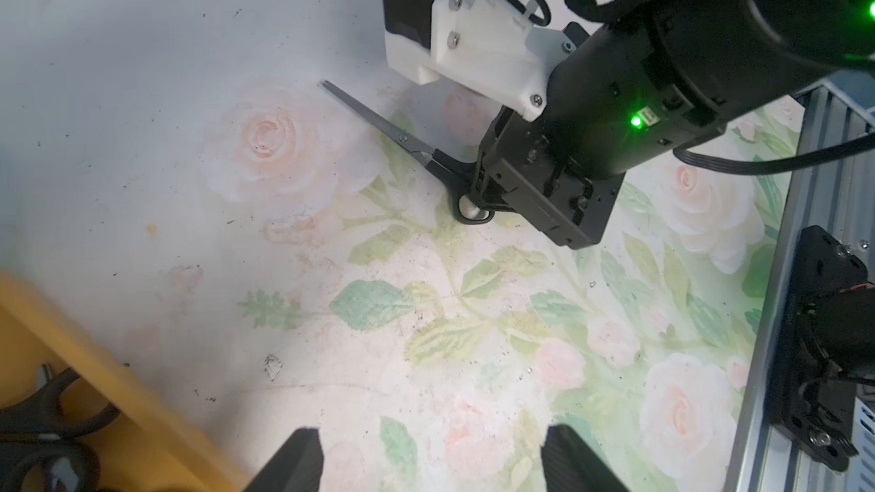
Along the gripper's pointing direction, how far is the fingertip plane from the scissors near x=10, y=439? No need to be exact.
4 cm
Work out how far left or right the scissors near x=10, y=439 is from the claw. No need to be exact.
19 cm left
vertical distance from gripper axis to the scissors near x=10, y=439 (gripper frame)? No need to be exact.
7 cm down
